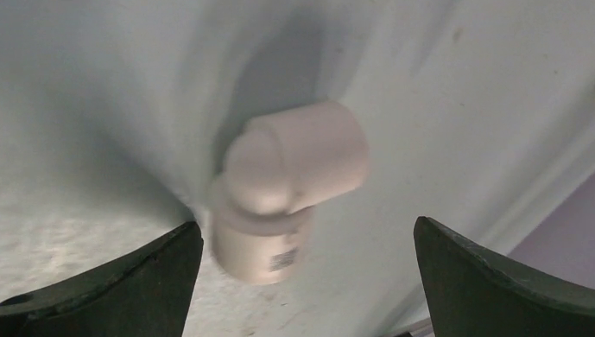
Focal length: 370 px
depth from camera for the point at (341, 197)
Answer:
20.0cm
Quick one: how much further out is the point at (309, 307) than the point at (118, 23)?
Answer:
18.9cm
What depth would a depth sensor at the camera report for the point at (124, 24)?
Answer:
9.2cm
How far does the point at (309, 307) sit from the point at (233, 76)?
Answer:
21.4cm
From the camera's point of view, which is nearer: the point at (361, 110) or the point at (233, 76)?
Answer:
The point at (233, 76)
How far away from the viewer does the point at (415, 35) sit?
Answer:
14.8cm
